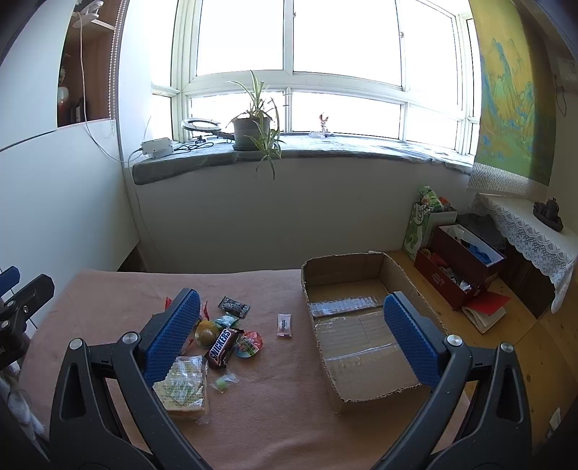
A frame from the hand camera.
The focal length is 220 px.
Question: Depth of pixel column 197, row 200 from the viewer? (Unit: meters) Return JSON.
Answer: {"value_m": 0.754}

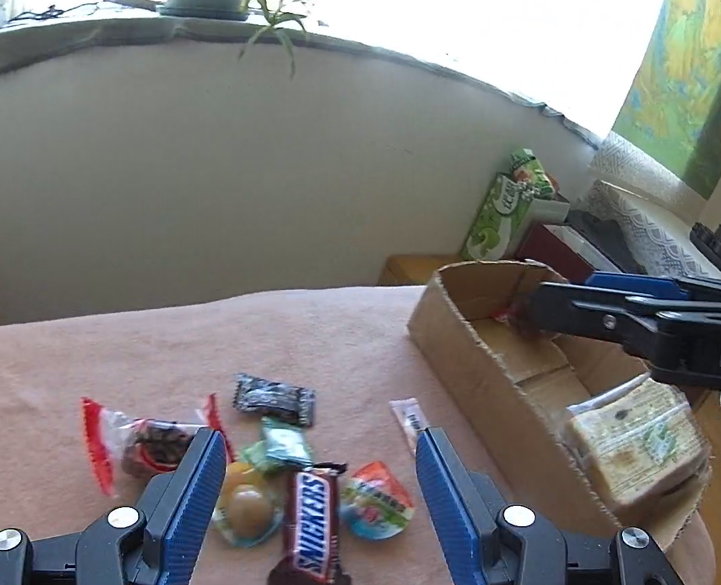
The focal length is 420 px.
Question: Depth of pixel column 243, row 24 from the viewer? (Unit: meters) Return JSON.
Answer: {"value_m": 0.492}

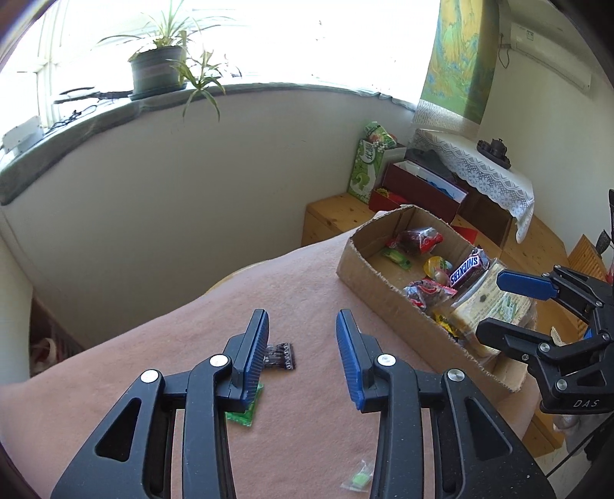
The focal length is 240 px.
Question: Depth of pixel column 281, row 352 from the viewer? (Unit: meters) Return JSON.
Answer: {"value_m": 0.215}

